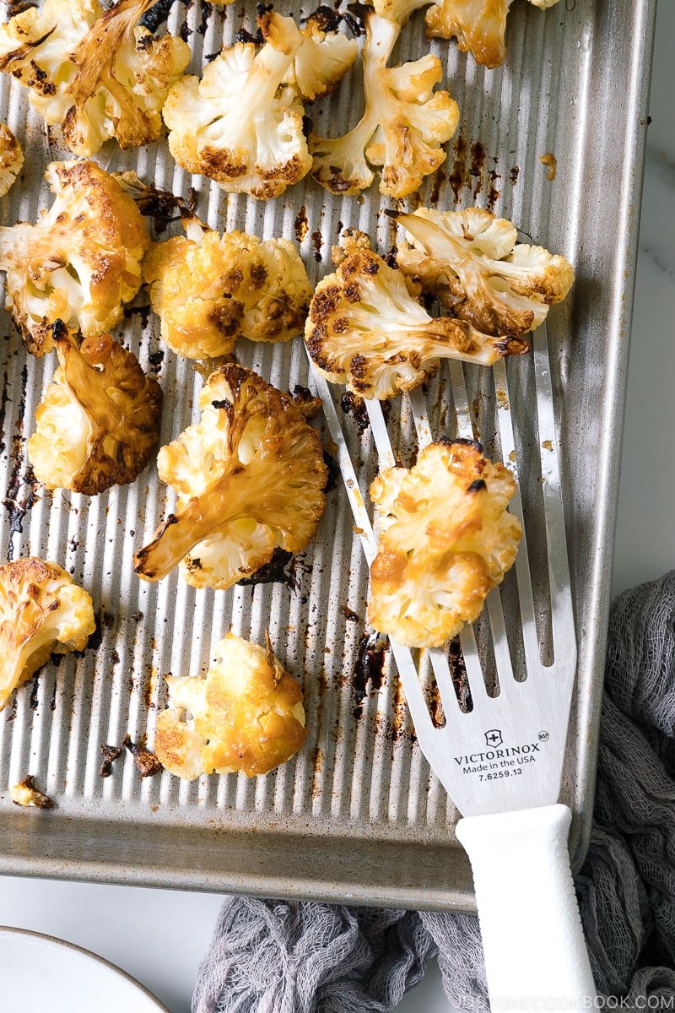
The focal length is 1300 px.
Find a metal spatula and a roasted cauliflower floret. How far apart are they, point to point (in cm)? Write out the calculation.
Metal spatula: pixel (502, 728), depth: about 40.6 cm
Roasted cauliflower floret: pixel (386, 330), depth: about 40.4 cm
Difference across the image: about 12.9 cm
Depth difference = 40.6 - 40.4 = 0.2 cm
Distance = sqrt(difference across the image^2 + depth difference^2) = sqrt(12.9^2 + 0.2^2) = 12.9 cm
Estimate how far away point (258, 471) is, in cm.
40.5
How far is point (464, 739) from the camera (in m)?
0.41
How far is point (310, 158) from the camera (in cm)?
41.8
